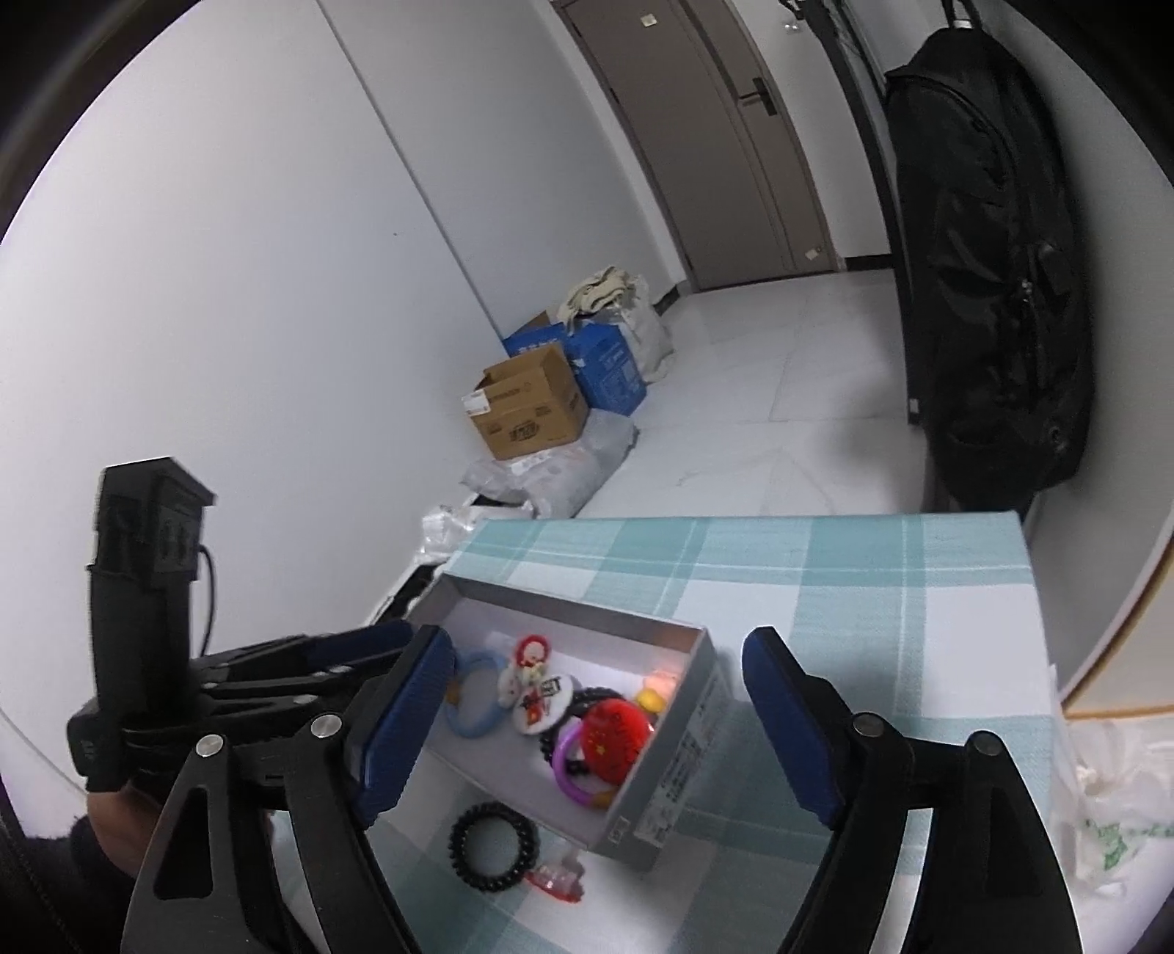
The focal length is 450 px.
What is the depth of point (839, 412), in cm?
103.2
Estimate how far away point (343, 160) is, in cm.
79.0
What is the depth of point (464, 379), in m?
1.229
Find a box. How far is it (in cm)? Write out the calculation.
Location: (527, 405)
Edge pixels: (477, 428), (576, 383)
Apparent span = sqrt((576 - 477)^2 + (428 - 383)^2) = 109 px
Real span: about 29.3 cm
Distance from the camera = focal length * real span / apparent span = 450 * 29.3 / 109 = 121.0 cm
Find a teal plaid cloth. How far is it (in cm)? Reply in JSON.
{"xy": [919, 614], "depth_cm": 18.5}
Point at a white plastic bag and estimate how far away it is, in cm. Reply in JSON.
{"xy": [556, 478], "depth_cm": 110.0}
